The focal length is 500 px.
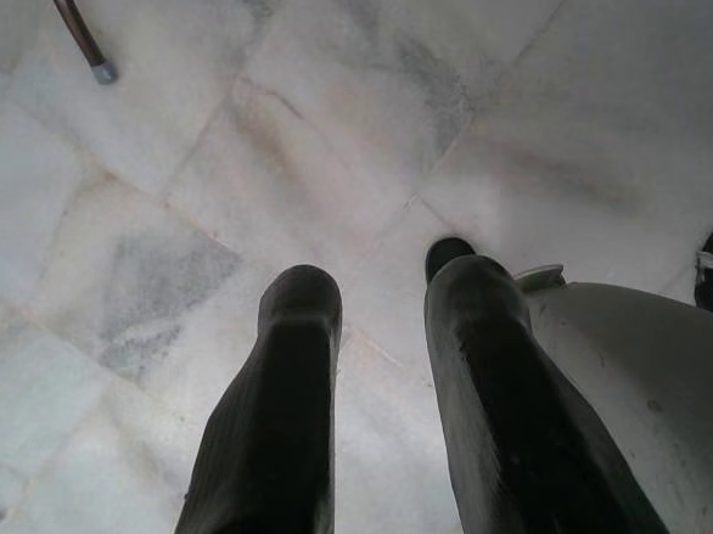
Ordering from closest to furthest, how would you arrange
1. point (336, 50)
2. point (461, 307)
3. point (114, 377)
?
point (461, 307) < point (336, 50) < point (114, 377)

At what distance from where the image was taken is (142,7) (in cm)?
56.6

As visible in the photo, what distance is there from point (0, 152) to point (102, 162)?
0.449 ft

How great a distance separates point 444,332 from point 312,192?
0.509 metres

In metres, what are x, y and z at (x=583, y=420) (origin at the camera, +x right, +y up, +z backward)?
(0.029, -0.019, -0.063)

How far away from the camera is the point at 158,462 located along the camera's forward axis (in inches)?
25.52

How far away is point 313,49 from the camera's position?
557 millimetres

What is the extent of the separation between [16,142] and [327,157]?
39.2 centimetres

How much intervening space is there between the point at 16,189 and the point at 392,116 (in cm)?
47.9

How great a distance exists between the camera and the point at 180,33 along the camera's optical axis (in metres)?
0.567

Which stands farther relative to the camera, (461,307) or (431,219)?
(431,219)

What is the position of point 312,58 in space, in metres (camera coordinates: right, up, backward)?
(-0.050, 0.235, -0.559)

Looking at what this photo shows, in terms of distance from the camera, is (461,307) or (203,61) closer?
(461,307)

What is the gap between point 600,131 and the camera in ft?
1.756

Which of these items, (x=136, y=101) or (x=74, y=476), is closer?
(x=136, y=101)

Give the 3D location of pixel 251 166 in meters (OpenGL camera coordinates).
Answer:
(-0.124, 0.119, -0.582)

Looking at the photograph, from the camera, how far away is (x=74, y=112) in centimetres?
59.2

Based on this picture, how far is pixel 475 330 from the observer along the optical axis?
0.075 meters

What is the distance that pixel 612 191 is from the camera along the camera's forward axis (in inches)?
21.31

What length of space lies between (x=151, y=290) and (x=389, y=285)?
0.298 meters

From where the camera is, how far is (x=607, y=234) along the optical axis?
1.797 feet

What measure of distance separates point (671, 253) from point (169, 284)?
58.1cm

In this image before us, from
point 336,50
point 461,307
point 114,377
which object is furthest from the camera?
point 114,377
